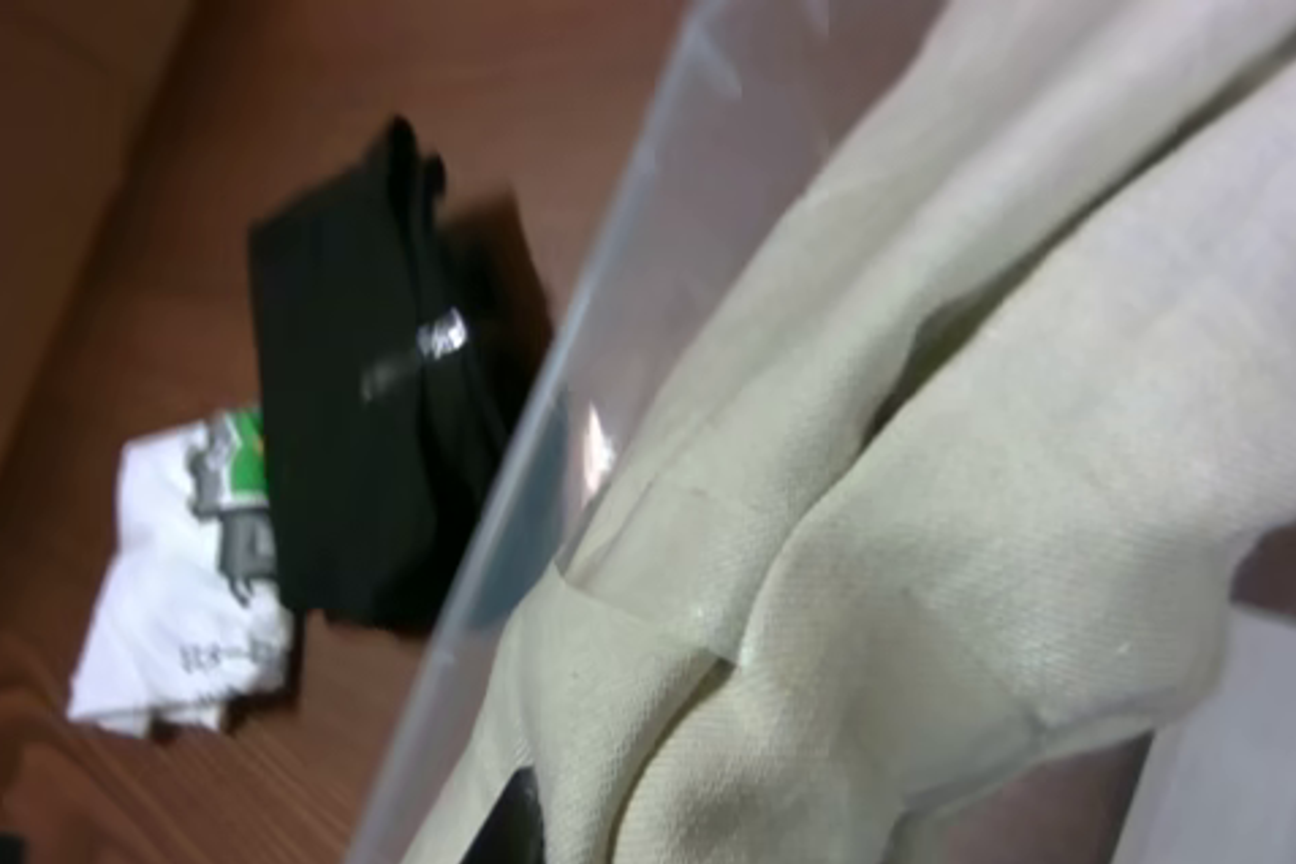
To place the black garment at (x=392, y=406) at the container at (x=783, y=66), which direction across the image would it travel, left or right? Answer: right
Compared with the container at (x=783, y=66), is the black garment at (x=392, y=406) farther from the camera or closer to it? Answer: farther
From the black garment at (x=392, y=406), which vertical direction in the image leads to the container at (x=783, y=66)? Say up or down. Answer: up
